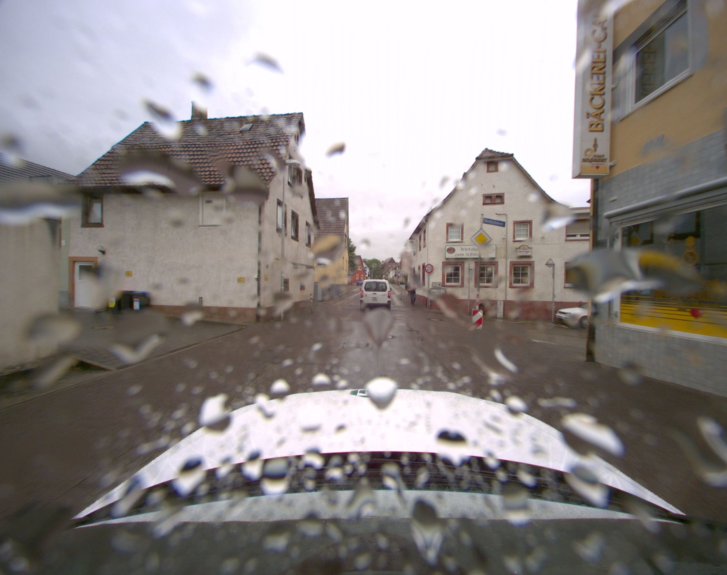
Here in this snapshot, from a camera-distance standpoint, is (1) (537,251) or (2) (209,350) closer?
(2) (209,350)

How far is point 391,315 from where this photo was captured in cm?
1453

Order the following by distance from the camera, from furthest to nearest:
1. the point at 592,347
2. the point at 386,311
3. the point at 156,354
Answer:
the point at 386,311, the point at 592,347, the point at 156,354

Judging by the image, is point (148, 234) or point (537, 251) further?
point (537, 251)

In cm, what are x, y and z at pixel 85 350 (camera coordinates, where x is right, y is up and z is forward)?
(-526, -119, 506)

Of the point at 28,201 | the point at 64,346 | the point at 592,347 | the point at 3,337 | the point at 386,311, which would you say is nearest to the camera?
the point at 3,337

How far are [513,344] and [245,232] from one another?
31.7 feet

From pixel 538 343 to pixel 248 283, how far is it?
9.99 m

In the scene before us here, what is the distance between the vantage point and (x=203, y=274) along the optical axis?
1051cm

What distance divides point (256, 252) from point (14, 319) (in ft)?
21.8

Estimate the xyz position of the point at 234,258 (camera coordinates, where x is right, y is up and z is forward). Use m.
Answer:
(-5.08, 1.03, 10.35)

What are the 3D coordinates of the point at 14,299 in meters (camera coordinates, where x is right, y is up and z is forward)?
(-5.14, -0.20, 3.95)

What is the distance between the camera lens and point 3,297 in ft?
12.6

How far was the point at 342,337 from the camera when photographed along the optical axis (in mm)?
8037

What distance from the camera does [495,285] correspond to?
16896 millimetres

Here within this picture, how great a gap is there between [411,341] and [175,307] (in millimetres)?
9327

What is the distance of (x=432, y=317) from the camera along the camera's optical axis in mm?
7469

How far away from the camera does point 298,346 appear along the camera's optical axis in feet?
22.5

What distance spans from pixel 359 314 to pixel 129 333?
8832 millimetres

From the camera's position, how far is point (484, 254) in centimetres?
1690

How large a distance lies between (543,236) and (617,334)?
12463 millimetres

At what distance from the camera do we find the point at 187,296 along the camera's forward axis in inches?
417

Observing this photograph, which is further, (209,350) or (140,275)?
(140,275)
